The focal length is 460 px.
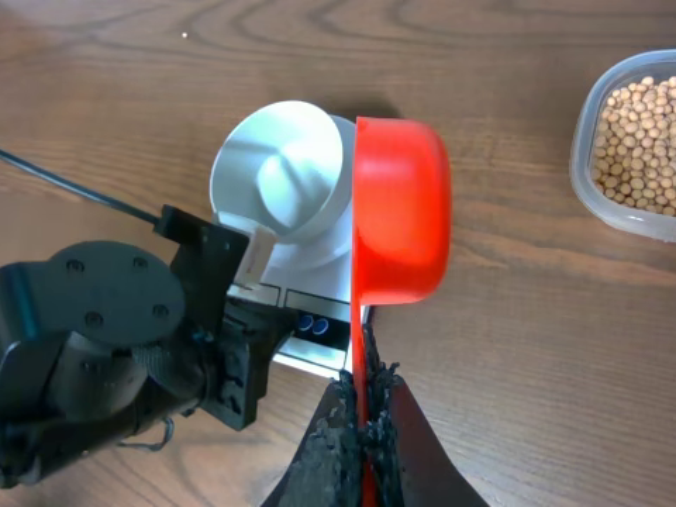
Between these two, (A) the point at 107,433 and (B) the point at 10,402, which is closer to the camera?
(B) the point at 10,402

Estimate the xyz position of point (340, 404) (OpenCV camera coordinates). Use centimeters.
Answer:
(0.0, 2.8, 8.5)

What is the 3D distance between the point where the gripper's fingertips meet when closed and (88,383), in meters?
0.142

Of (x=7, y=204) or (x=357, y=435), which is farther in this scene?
(x=7, y=204)

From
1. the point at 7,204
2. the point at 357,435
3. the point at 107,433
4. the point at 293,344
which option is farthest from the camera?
the point at 7,204

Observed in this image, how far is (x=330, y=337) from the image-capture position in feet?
1.223

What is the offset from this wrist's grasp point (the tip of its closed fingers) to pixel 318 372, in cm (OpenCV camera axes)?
(-1.8, 6.2, 27.8)

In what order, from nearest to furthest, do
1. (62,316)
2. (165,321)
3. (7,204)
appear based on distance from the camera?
(62,316)
(165,321)
(7,204)

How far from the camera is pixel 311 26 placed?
497 mm

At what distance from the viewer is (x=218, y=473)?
0.403 meters

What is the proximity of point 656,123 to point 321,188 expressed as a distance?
0.242 m

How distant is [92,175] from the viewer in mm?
583

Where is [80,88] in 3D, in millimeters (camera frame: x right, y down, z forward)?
(-360, -232, 646)

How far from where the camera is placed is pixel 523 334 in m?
0.329

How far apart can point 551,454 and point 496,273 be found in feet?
0.427

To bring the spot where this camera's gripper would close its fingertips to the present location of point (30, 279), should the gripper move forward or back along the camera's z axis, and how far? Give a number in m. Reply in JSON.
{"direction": "forward", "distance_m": 0.083}

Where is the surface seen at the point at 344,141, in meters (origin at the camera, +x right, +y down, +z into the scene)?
(0.005, -0.083, 0.339)

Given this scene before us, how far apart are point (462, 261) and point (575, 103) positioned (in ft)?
0.510

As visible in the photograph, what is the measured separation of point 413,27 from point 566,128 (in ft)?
0.604

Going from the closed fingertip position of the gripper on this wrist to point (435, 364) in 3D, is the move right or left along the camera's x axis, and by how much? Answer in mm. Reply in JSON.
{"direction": "right", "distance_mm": 73}

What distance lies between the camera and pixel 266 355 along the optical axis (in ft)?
0.958

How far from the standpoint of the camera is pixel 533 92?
374 millimetres

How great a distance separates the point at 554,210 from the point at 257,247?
0.224m

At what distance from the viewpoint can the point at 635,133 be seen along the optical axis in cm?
27.4

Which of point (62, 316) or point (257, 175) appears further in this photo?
point (257, 175)

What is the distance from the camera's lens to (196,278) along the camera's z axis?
284 millimetres

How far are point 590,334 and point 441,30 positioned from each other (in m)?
0.302
